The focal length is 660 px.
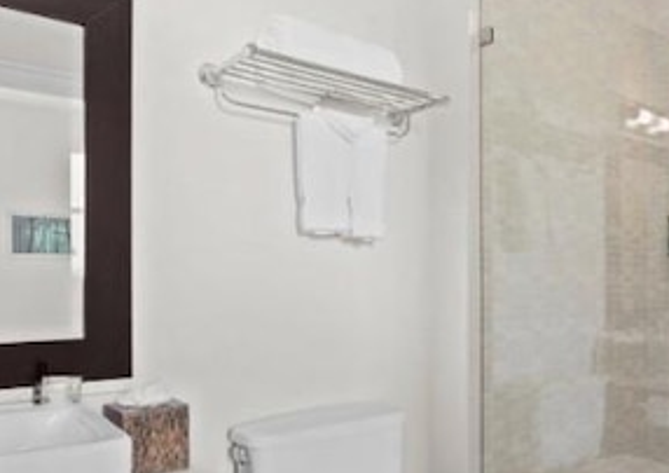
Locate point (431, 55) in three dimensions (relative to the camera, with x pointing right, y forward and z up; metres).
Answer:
(0.34, 2.26, 0.61)

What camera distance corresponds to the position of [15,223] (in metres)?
1.54

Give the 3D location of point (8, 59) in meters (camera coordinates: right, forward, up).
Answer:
(-0.70, 1.57, 0.38)

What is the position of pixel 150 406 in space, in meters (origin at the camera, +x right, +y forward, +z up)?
(-0.41, 1.52, -0.39)

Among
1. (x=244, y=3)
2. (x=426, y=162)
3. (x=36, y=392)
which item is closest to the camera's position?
(x=36, y=392)

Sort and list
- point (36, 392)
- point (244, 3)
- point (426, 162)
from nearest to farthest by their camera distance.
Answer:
1. point (36, 392)
2. point (244, 3)
3. point (426, 162)

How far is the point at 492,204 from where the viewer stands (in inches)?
84.3

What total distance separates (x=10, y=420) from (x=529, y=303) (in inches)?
59.2

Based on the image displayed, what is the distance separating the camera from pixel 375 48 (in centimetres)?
195

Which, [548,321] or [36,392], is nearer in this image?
[36,392]

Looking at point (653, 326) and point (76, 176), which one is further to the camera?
point (653, 326)

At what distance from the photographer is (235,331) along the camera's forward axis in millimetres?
1788

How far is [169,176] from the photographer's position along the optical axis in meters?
1.72

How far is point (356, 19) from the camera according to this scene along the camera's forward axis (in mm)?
2096

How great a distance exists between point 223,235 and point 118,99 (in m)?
0.41

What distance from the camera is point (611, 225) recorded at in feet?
7.14

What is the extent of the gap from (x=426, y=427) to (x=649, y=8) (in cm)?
163

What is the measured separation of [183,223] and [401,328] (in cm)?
79

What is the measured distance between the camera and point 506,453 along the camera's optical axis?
6.77 feet

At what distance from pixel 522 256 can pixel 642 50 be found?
84cm

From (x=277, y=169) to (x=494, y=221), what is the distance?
2.44 ft

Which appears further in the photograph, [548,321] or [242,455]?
[548,321]

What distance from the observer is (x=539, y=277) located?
83.8 inches
